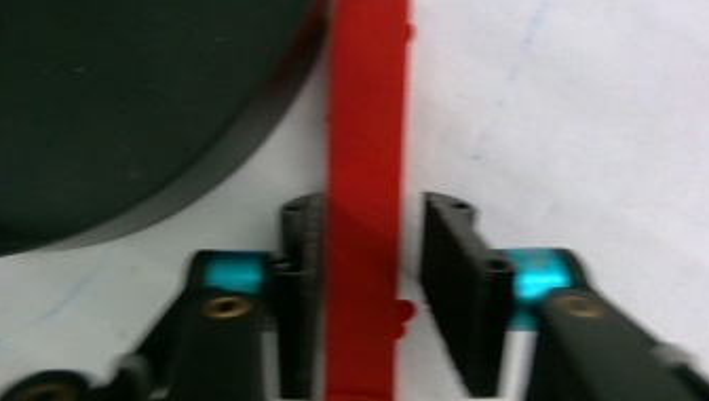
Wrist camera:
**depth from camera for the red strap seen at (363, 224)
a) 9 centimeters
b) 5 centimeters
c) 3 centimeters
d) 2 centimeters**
a

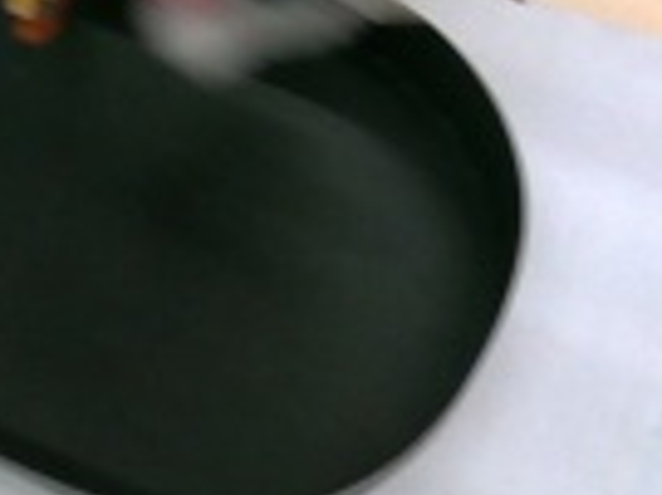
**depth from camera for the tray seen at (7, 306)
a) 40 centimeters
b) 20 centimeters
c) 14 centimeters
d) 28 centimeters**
d

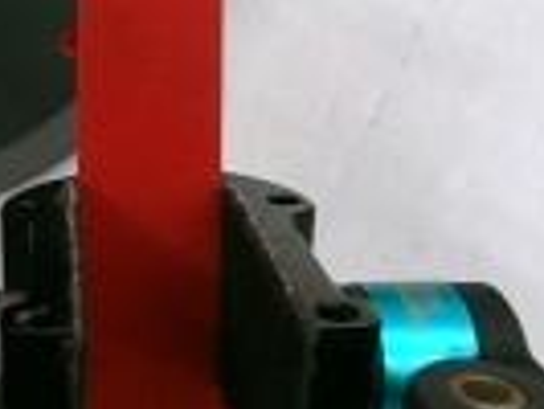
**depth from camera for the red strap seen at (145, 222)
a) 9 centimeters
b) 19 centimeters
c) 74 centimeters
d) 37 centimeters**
a

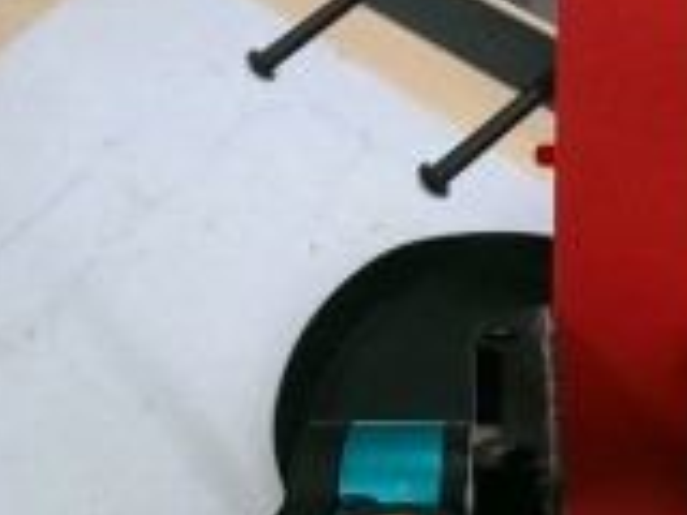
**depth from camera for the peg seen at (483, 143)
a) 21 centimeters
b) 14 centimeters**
a

